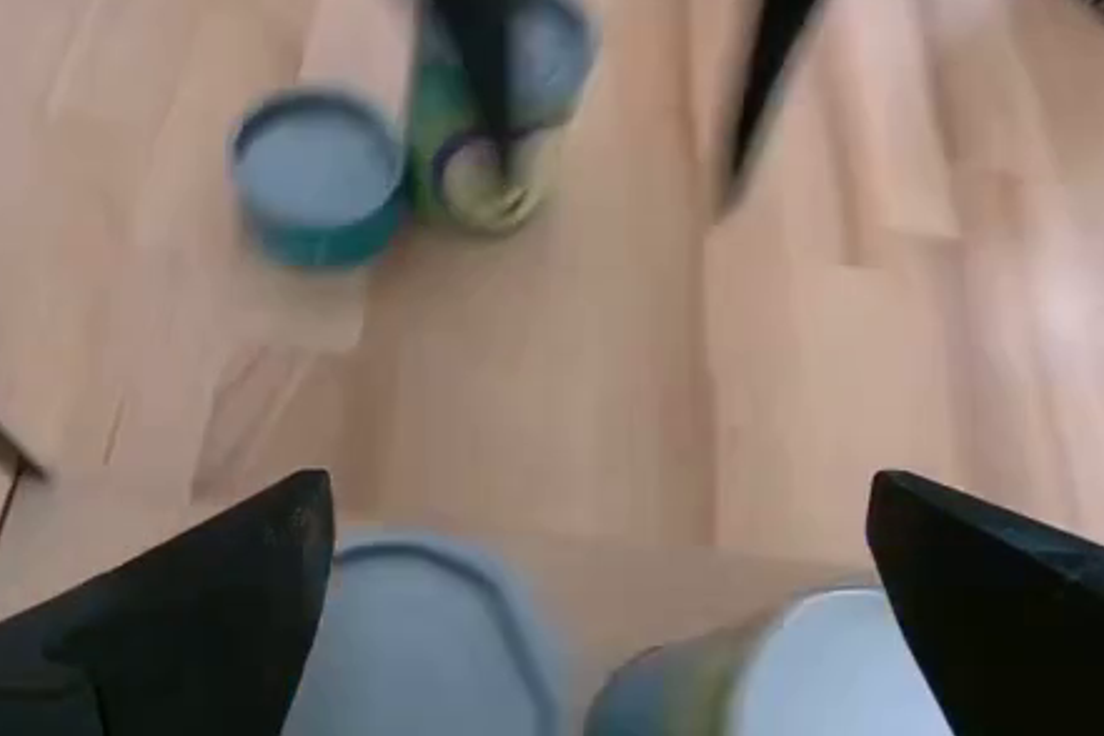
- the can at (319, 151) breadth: 2.4 inches
